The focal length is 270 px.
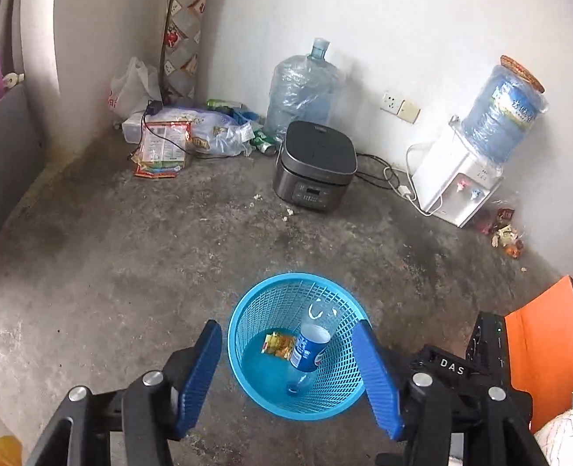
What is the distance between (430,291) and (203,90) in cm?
132.0

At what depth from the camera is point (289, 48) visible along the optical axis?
0.948 meters

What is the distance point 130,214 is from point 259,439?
708mm

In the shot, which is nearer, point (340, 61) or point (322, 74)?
point (322, 74)

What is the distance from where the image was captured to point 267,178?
95.7cm

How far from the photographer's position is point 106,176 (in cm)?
79.6

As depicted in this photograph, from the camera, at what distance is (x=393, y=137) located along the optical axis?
1.152 m

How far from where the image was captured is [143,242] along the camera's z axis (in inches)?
26.78

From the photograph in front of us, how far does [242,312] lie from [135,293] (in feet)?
1.110

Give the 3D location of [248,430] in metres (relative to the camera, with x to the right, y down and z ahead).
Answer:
(-0.080, 0.412, 0.454)

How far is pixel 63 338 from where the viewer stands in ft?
1.492

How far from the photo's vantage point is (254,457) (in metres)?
0.416

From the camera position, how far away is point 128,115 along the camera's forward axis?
2.975 ft

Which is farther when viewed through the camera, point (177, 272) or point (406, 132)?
point (406, 132)

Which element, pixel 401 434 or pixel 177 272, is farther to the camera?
pixel 177 272

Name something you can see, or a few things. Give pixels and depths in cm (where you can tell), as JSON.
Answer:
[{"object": "spare water jug", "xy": [301, 89]}, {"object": "rice cooker", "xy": [315, 165], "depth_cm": 74.0}, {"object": "tabletop water dispenser", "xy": [459, 181]}]

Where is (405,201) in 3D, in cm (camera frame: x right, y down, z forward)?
(51.5, -14.6, 109.6)

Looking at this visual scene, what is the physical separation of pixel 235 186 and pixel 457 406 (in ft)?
2.916
